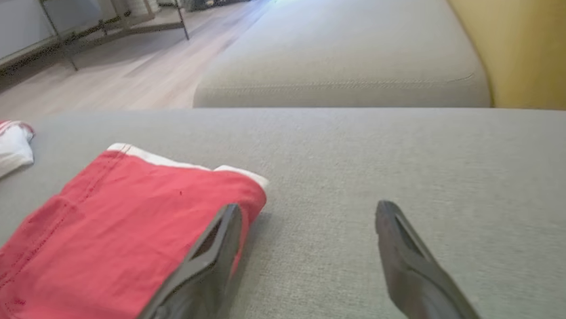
z offset point (2,74) from point (325,148) - 2007 millimetres.
point (339,197) → point (318,22) length - 636 millimetres.
d(point (325,148), point (171,234)) - 178 millimetres.
Distance (point (18,105), point (500,61)) - 2138 millimetres.
depth of point (318,22) - 799 millimetres.
